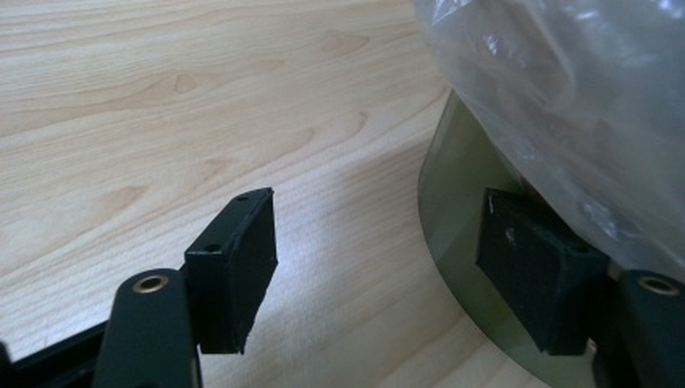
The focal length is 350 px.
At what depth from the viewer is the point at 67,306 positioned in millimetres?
118

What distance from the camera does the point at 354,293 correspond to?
5.46 inches

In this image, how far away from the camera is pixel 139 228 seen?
13.7cm

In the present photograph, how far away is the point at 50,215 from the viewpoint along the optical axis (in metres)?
0.133

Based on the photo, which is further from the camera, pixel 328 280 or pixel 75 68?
pixel 75 68

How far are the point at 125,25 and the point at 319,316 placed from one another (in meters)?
0.200

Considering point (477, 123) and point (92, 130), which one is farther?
point (92, 130)

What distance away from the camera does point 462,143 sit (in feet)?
0.352

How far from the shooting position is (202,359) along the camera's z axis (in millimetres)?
116

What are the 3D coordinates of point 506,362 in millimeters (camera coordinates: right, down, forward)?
(63, 65, 134)

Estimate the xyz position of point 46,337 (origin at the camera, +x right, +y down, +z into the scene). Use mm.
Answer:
(-95, 46, 112)

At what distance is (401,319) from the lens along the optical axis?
0.136 m

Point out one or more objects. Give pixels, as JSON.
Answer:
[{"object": "bag", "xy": [566, 89]}]

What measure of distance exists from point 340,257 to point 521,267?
3.11 inches

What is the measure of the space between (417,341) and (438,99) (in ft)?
0.484

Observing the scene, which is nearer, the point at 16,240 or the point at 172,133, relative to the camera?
the point at 16,240

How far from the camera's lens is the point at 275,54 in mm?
214

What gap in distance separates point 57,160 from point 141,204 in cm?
4.2
